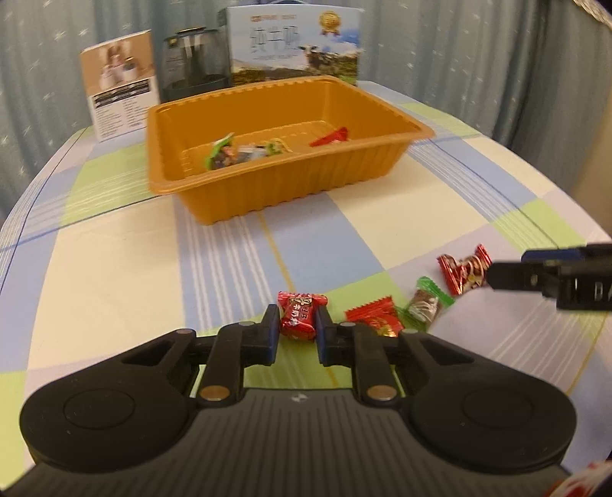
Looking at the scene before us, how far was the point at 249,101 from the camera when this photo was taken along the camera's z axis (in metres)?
0.34

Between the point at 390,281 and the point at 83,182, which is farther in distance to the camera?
the point at 83,182

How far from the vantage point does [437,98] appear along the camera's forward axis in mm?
958

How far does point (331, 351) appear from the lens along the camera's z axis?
95mm

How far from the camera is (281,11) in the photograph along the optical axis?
0.40 metres

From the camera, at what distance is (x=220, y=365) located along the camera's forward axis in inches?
2.83

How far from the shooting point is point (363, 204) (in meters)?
0.27

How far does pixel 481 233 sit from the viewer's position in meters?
0.24

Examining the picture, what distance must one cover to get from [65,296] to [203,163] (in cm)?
21.6

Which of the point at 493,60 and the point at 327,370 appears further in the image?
the point at 493,60

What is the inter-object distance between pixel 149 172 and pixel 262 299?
12.8 cm

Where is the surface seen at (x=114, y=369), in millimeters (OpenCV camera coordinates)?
(-51, 35, 61)

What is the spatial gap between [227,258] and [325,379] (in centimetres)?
11.7

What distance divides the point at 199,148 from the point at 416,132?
0.867 feet

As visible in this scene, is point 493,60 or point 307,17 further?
point 493,60

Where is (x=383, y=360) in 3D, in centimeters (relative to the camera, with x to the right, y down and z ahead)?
(2.5, 3.4, 7.5)

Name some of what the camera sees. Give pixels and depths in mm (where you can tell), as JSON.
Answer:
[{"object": "small product box", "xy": [120, 84], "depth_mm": 370}, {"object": "milk carton box", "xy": [294, 50], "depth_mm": 462}, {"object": "green-ended candy", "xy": [428, 300], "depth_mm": 166}, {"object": "orange tray", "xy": [367, 172], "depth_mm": 282}, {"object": "dark glass kettle", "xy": [192, 57]}, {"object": "shiny red candy", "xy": [463, 267], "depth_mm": 187}]

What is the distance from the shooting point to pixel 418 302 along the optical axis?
166 millimetres
